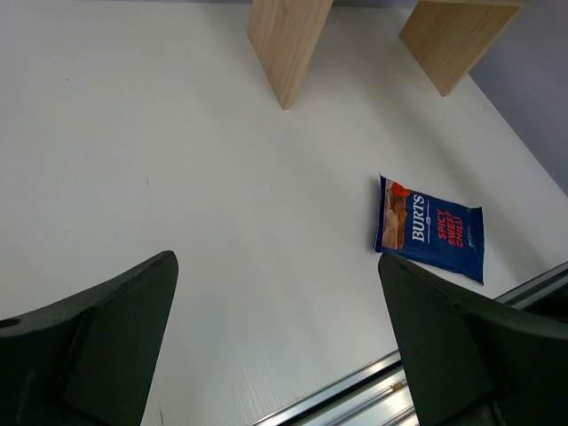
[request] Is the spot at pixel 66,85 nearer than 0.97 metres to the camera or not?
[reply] Yep.
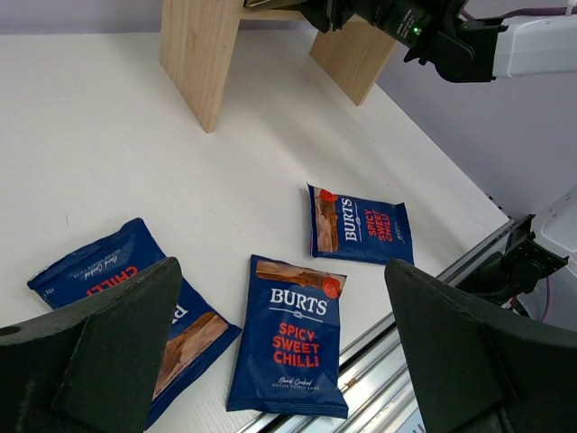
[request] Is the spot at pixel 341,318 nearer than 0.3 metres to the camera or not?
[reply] Nope.
